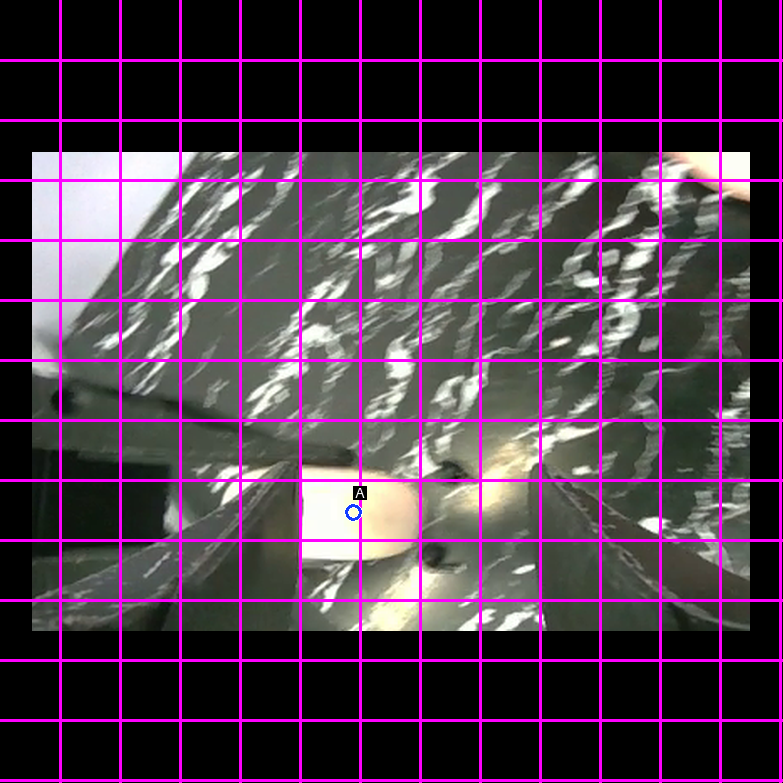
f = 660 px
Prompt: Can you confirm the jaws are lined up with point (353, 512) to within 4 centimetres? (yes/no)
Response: Yes.

